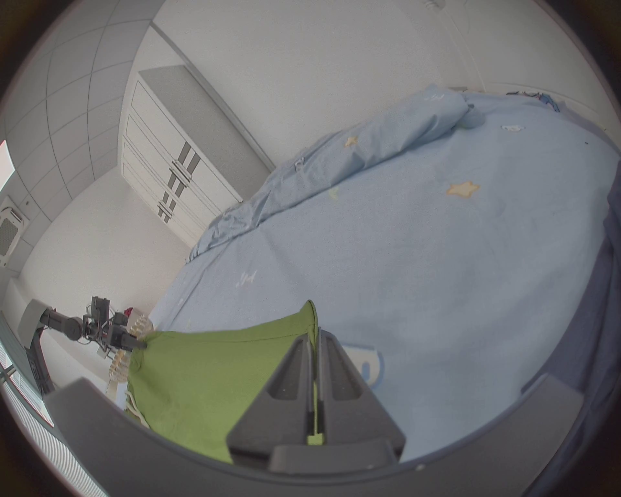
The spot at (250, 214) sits 520 mm from the camera.
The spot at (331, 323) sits 130 mm from the camera.
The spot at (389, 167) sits 264 mm from the camera.
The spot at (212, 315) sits 260 mm from the camera.
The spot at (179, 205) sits 1472 mm from the camera.
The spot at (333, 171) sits 344 mm from the camera.
